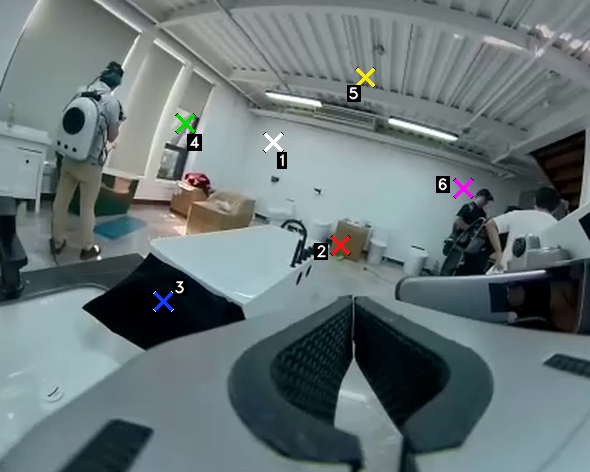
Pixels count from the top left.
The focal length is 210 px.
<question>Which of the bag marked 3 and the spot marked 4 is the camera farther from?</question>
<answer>the spot marked 4</answer>
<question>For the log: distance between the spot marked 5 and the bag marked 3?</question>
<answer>11.4 ft</answer>
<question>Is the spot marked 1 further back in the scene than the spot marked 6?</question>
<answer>yes</answer>
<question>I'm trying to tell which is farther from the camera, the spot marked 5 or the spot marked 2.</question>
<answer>the spot marked 2</answer>
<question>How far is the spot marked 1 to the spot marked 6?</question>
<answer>15.1 ft</answer>
